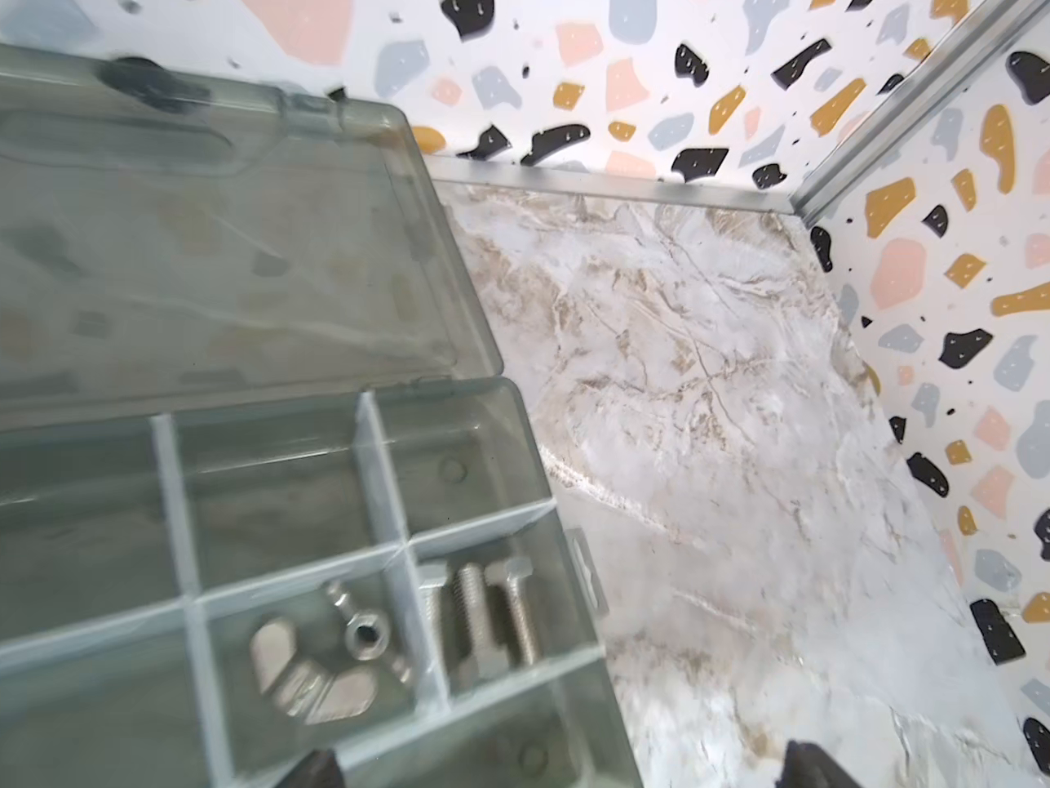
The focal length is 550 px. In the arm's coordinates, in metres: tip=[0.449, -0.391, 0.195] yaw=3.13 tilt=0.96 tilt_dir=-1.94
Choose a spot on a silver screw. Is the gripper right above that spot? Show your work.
Silver screw: pixel (512, 572)
Where the gripper would land: (386, 741)
Offset right in the picture ≈ 0.047 m
Offset up in the picture ≈ 0.069 m
Picture right, in the arm's axes = (cos(yaw), sin(yaw)) = (cos(3.13), sin(3.13)) = (-1.000, 0.012)
Picture up, in the arm's axes = (-sin(yaw), cos(yaw)) = (-0.012, -1.000)
Move = offset right × picture right + offset up × picture up = 0.047 × (-1.000, 0.012) + 0.069 × (-0.012, -1.000) = (-0.048, -0.068) m
New position = tip + move = (0.449, -0.391) + (-0.048, -0.068) = (0.401, -0.459) m
Distance to move = √((-0.048)² + (-0.068)²) = 0.083 m
Lined up (within 0.02 m)? 0.083 ≥ 0.02, so no
